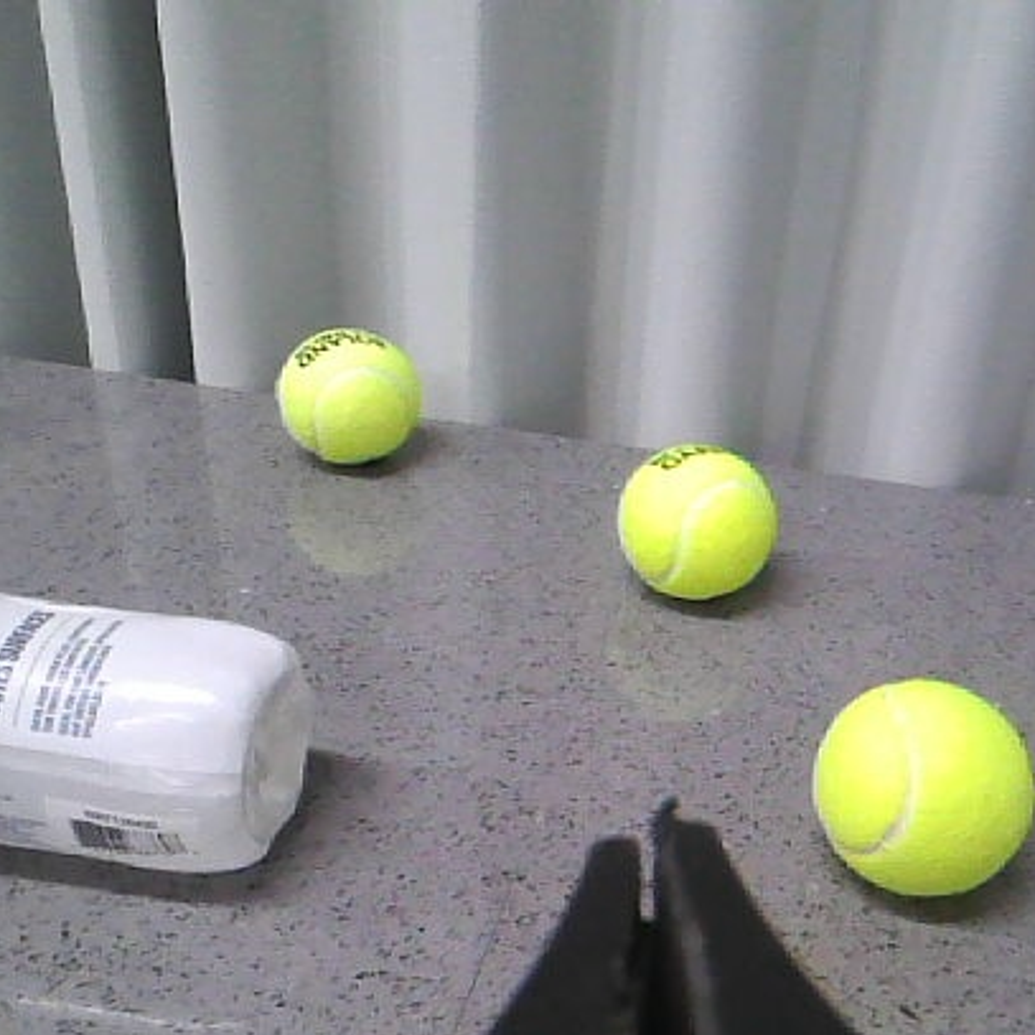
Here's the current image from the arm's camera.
**Question:** Using the usual image convention with the origin at the top-left corner, which has a smaller row index: the Wilson tennis ball seen at [349, 387] or the yellow ball seen at [921, 787]? Format: JSON
**Answer:** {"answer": "the Wilson tennis ball"}

**Question:** Using pixel coordinates with the origin at the top-left corner, does the yellow ball seen at [921, 787] have a larger x value than the Wilson tennis ball seen at [349, 387]? Format: JSON
**Answer:** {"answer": "yes"}

**Question:** If a second camera were placed far out along the first camera's view direction, facing back at it, which object would it see as closer, the Wilson tennis ball seen at [349, 387] or the yellow ball seen at [921, 787]? Format: JSON
**Answer:** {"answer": "the Wilson tennis ball"}

**Question:** If objects were handed over in order from the top of the image to the bottom, which of the Wilson tennis ball seen at [349, 387] or the yellow ball seen at [921, 787] would be handed over first? Format: JSON
**Answer:** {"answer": "the Wilson tennis ball"}

**Question:** Would pushing the yellow ball seen at [921, 787] away from the Wilson tennis ball seen at [349, 387] send it rightward in this image? Format: JSON
**Answer:** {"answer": "yes"}

